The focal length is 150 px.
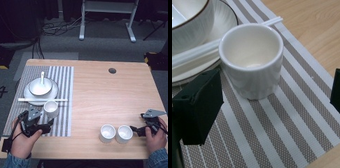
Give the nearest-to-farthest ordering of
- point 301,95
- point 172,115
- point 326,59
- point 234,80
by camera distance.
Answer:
point 172,115
point 234,80
point 301,95
point 326,59

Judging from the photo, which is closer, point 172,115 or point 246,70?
point 172,115

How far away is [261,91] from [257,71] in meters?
0.04

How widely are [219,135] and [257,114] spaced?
0.161 feet

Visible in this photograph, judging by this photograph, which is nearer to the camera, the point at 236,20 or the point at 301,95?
the point at 301,95

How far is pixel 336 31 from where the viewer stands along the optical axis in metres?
0.25

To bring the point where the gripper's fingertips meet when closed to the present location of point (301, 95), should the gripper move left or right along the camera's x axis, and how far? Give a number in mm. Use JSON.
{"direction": "right", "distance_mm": 46}

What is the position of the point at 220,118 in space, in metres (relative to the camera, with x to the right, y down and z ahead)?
(-0.042, 0.042, 0.187)

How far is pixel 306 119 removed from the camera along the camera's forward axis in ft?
0.58

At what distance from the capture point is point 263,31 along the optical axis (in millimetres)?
167

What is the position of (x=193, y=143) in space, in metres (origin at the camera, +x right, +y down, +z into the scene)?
(-0.031, 0.030, 0.080)

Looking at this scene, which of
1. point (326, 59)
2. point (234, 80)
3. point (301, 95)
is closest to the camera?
point (234, 80)

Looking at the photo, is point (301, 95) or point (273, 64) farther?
point (301, 95)

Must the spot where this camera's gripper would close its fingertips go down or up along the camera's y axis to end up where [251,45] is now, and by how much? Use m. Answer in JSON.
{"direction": "up", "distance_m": 0.042}

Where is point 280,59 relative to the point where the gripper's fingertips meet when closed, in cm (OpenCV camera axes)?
(1.2, -2.0, 4.3)

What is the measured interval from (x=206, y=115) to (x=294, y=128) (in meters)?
0.12

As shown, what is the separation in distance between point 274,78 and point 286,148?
0.254 feet

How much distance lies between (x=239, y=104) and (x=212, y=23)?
115 millimetres

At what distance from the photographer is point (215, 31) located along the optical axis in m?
0.26

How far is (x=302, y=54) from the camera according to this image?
227 mm

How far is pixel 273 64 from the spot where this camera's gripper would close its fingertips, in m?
0.04

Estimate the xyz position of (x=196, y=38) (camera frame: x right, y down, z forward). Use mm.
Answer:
(-71, -55, 187)

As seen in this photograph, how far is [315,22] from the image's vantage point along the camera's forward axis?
0.863 ft

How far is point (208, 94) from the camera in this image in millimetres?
86

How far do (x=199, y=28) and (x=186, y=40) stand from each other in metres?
0.02

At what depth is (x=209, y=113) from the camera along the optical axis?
8.7cm

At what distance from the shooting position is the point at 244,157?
0.534 feet
